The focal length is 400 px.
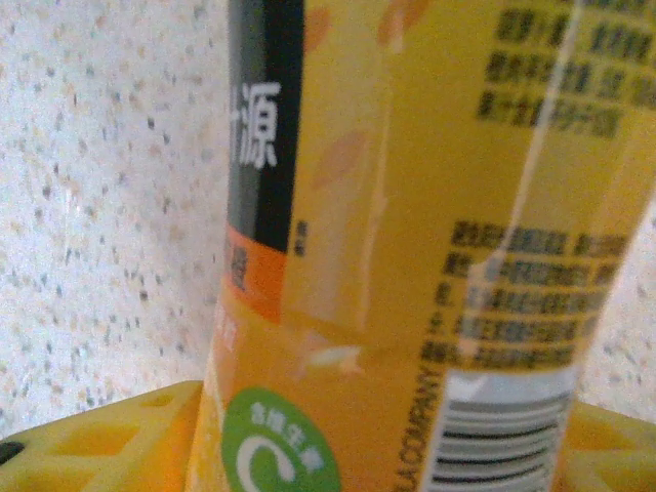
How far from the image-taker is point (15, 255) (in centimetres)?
11.3

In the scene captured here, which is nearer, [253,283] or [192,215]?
[253,283]

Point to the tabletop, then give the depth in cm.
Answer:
[101, 205], 10.6 cm

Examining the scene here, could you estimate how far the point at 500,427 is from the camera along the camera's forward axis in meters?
0.052

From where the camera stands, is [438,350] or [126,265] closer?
[438,350]

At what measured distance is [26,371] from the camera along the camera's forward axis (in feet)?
0.394

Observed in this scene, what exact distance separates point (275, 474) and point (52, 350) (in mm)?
97

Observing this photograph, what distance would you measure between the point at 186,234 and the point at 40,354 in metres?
0.062

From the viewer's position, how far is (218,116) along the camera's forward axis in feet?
0.317

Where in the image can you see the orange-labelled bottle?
[409, 205]

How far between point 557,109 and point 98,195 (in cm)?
10.6

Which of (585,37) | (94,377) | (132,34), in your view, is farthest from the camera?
(94,377)

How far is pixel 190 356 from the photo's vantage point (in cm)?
11.0

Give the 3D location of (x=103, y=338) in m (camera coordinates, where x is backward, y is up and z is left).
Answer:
(-0.114, -0.025, 0.065)

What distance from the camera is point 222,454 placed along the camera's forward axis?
6.1 centimetres

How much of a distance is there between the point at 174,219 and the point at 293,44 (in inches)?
2.66

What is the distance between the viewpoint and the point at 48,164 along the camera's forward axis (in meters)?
0.106

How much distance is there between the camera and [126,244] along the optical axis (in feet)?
0.350

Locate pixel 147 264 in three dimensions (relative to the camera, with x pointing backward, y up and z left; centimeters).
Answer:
(-10.7, -0.4, 4.9)
